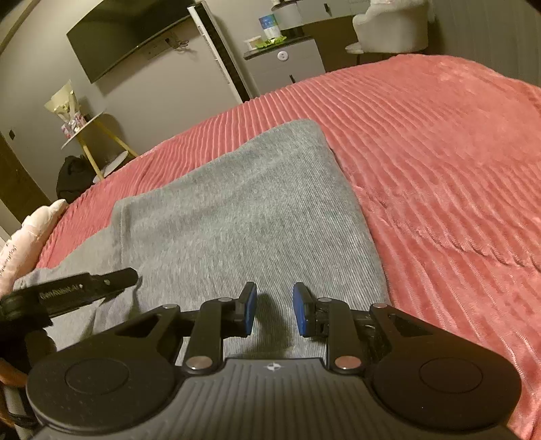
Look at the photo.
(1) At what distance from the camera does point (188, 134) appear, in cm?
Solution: That's 54.8 centimetres.
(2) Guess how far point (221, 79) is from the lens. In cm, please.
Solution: It's 168.8 centimetres away.
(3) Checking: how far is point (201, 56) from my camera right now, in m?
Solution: That's 1.535 metres.
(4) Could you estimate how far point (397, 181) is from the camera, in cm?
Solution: Point (397, 181) sits about 22.0 centimetres away.
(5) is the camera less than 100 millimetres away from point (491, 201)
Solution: Nope.
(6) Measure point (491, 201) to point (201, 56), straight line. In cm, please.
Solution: Roughly 204.1 centimetres.
